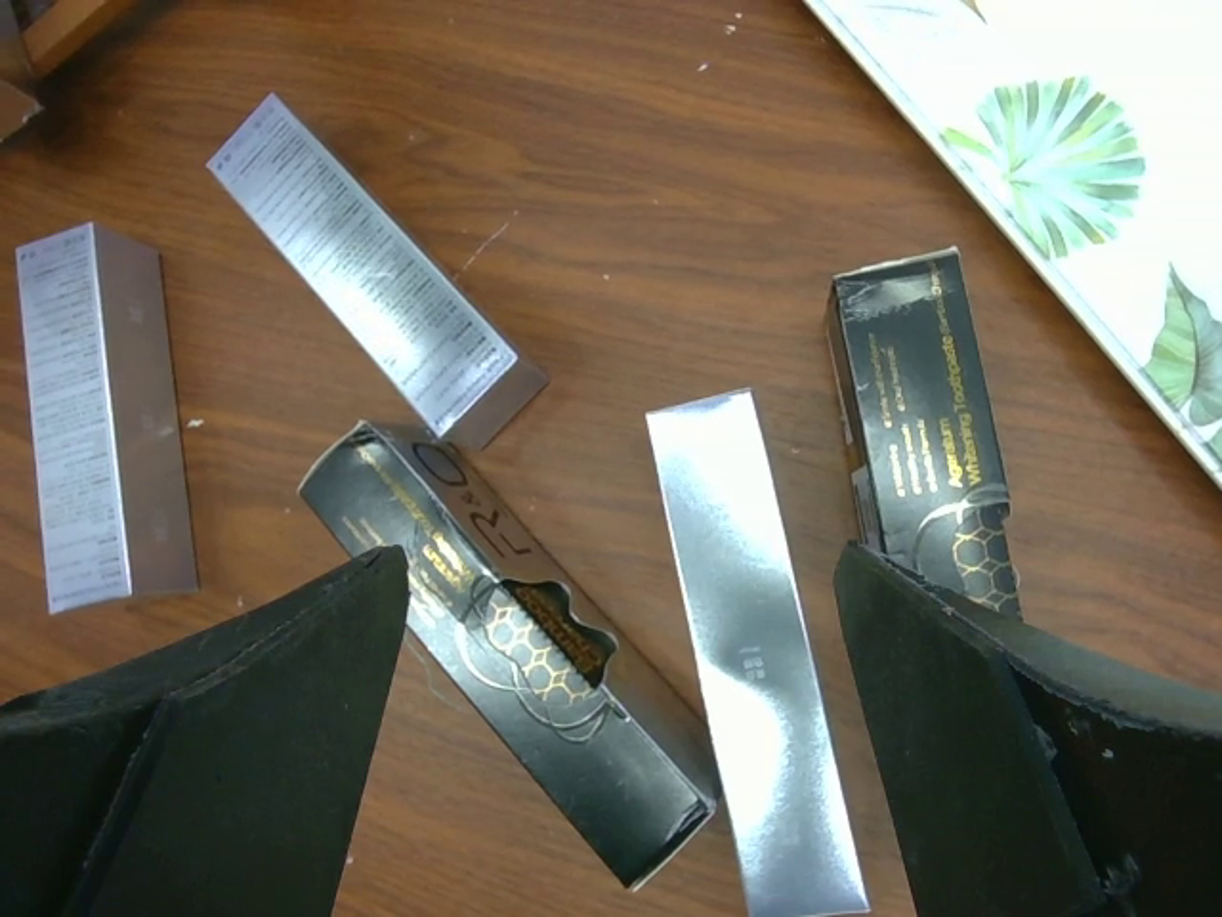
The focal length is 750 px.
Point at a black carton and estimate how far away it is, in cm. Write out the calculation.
Position in the image: (506, 650)
Opposite edges: (351, 432), (689, 837)
Size in the image = √((689 − 351)² + (837 − 432)²) = 528 px
Actual size ≈ 18.3 cm
Depth = focal length × actual size ÷ size in the image = 750 × 18.3 ÷ 528 = 26.0 cm
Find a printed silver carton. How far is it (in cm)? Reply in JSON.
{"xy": [363, 268], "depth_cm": 29.7}
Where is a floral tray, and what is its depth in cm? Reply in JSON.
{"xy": [1070, 153], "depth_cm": 27.2}
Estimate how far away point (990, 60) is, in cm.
28.2
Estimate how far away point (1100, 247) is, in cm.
26.7
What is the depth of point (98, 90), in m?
0.389
